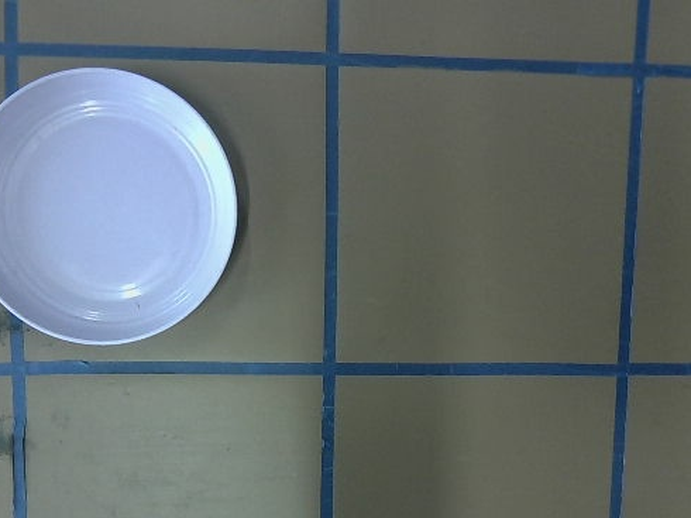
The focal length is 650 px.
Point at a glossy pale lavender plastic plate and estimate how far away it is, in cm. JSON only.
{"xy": [98, 198], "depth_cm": 49.3}
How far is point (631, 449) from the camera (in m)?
0.537
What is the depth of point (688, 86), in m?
0.517
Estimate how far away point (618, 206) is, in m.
0.521
